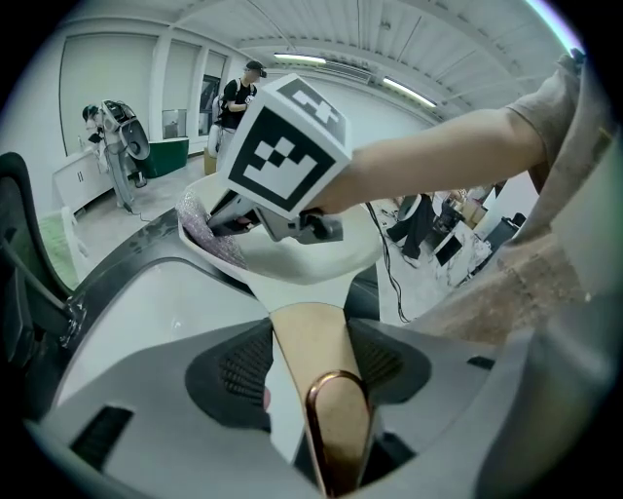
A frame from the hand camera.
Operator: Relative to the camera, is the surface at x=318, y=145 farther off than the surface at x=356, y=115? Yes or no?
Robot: no
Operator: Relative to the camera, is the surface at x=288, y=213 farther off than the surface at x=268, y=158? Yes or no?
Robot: yes
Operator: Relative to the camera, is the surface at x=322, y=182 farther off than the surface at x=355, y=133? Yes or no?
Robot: no
